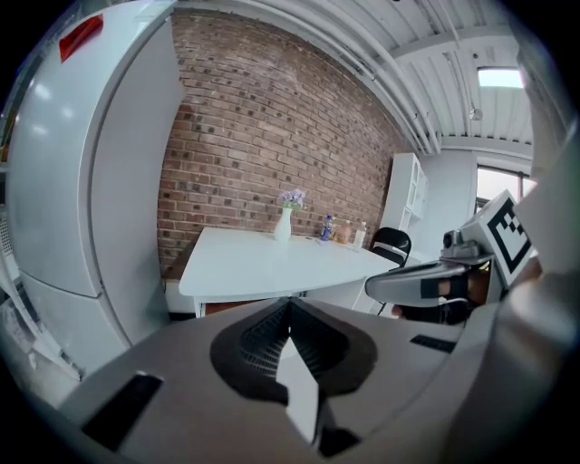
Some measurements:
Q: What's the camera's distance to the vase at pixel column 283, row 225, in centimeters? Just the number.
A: 82.0
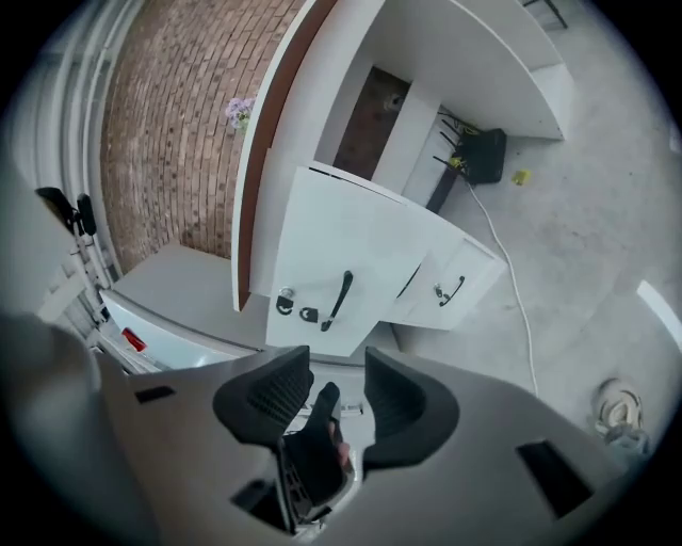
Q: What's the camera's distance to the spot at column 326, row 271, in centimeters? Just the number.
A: 19.5
